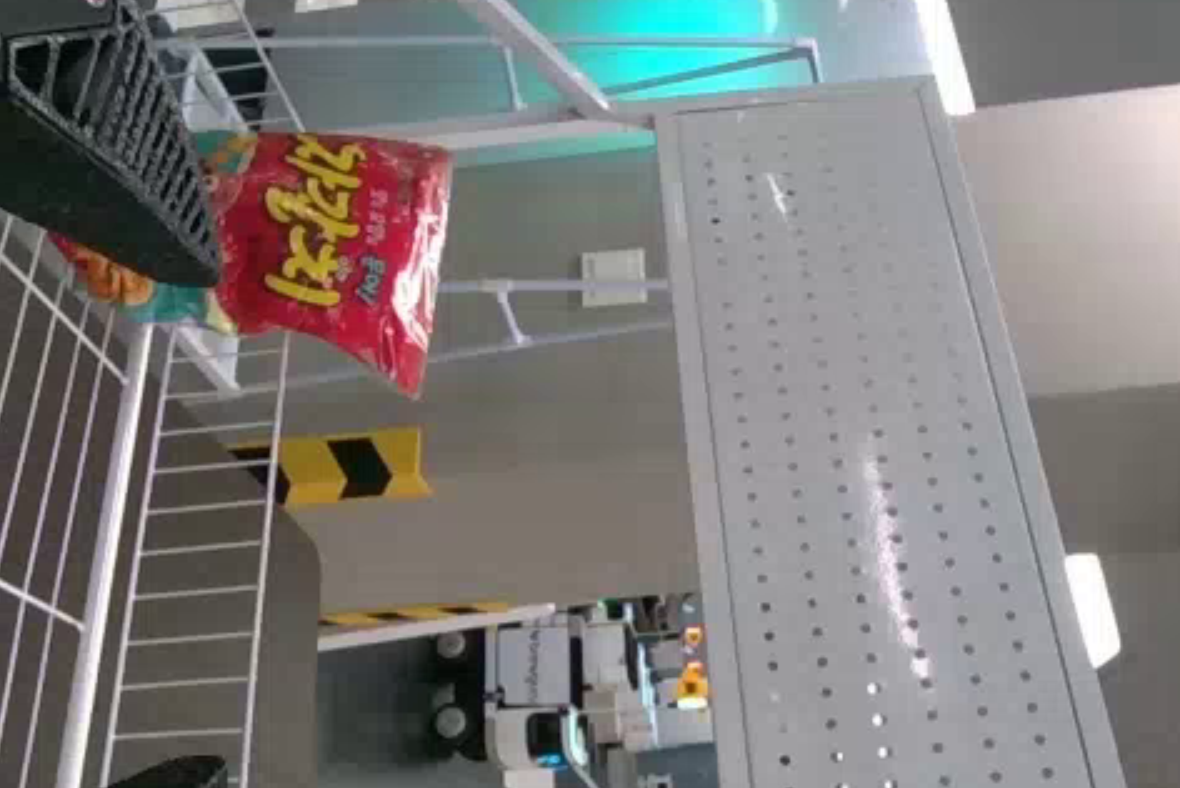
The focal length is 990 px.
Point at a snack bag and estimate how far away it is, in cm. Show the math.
Position in the image: (333, 221)
Opposite edges: (232, 331), (287, 135)
Span in the image = √((287 - 232)² + (331 - 135)²) = 204 px
Real span ≈ 12.2 cm
Distance from the camera = focal length · real span / span in the image = 990 · 12.2 / 204 = 59.2 cm
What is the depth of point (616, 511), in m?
1.928
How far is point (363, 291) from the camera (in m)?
0.565
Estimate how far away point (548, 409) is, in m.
1.755
